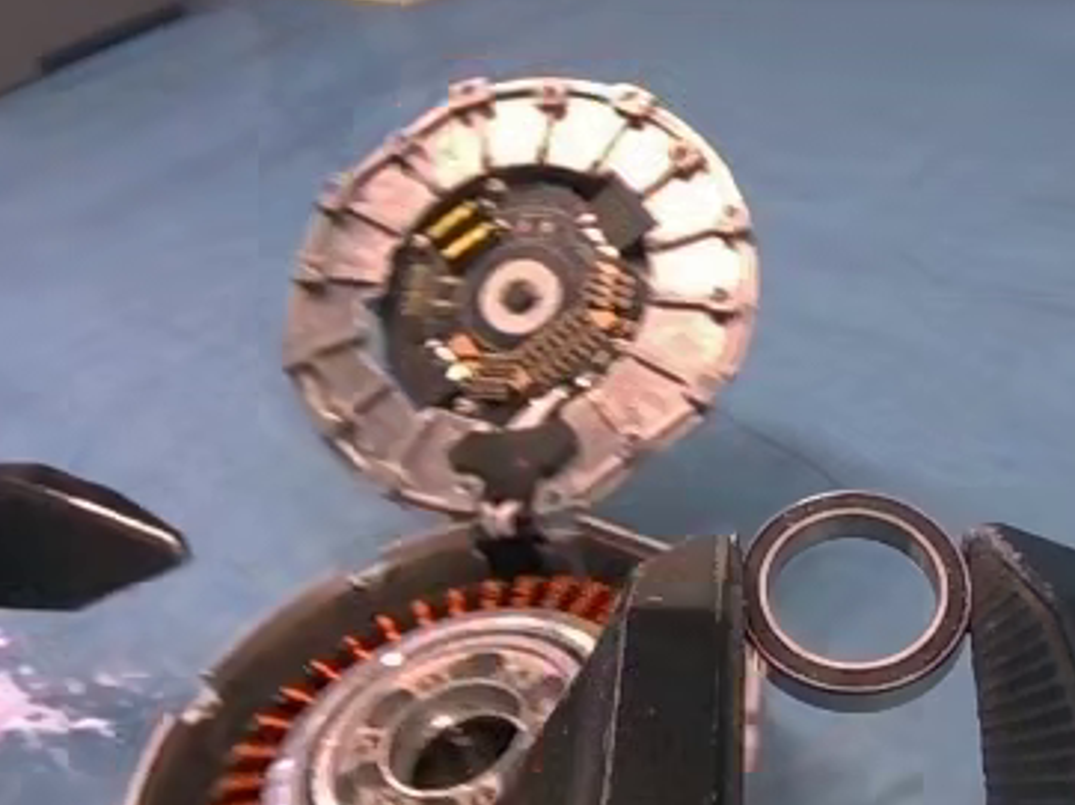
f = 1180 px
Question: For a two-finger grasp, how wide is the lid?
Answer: 9.1 cm

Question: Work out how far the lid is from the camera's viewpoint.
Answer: 23.3 cm

